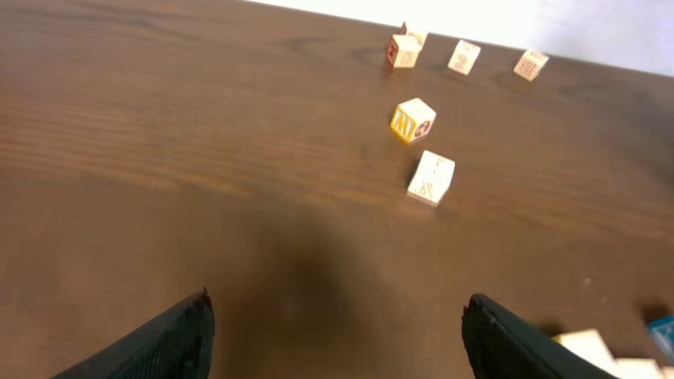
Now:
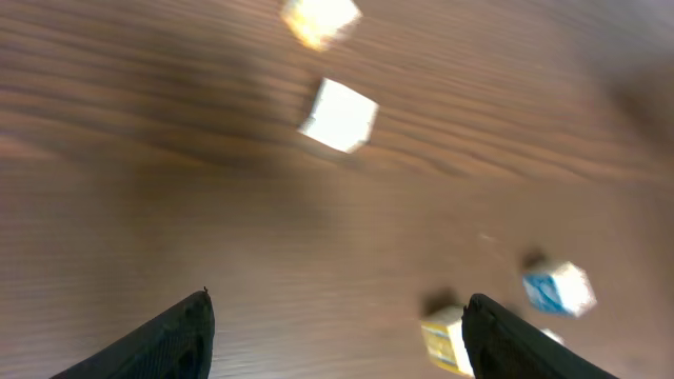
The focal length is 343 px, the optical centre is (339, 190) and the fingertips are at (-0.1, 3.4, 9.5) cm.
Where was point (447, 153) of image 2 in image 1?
[530, 210]
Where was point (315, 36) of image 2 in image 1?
[411, 133]
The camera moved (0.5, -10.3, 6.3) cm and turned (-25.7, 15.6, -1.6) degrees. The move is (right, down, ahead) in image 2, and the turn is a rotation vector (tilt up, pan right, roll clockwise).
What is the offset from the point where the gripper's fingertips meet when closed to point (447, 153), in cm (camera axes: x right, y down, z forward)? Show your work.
In image 1: (530, 210)
Lens distortion: small
Corrected for the turn = (530, 210) rotated by (25.7, -15.6, 1.6) degrees = (431, 59)
Shift in y = 59 - 153 = -94 px
Pixels from centre = 59 - 190 = -131 px
Depth = (focal length × move down - pixels from centre × move ahead) / shift = (343 × (-10.3) - (-131) × 6.3) / (-94) = (-3532.9 - (-825.3)) / (-94) = -2707.6 / (-94) = 28.8 cm
Right of the camera = (x - centre x) × depth / focal length = (447 - 339) × 28.8 / 343 = 9.1 cm
Down from the camera = (y - centre y) × depth / focal length = (153 - 190) × 28.8 / 343 = -3.1 cm
Offset = (right, down, depth) - fingertips = (9.1, -3.1, 28.8) - (-0.1, 3.4, 9.5) = (9.2, -6.5, 19.3) cm
Between the fingers? no
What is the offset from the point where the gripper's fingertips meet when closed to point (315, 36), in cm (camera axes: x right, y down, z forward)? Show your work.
In image 1: (411, 133)
Lens distortion: small
Corrected for the turn = (411, 133) rotated by (25.7, -15.6, 1.6) degrees = (324, -47)
Shift in y = -47 - 36 = -83 px
Pixels from centre = -47 - 190 = -237 px
Depth = (focal length × move down - pixels from centre × move ahead) / shift = (343 × (-10.3) - (-237) × 6.3) / (-83) = (-3532.9 - (-1493.1)) / (-83) = -2039.8 / (-83) = 24.6 cm
Right of the camera = (x - centre x) × depth / focal length = (315 - 339) × 24.6 / 343 = -1.7 cm
Down from the camera = (y - centre y) × depth / focal length = (36 - 190) × 24.6 / 343 = -11.0 cm
Offset = (right, down, depth) - fingertips = (-1.7, -11.0, 24.6) - (-0.1, 3.4, 9.5) = (-1.6, -14.4, 15.1) cm
Between the fingers? no
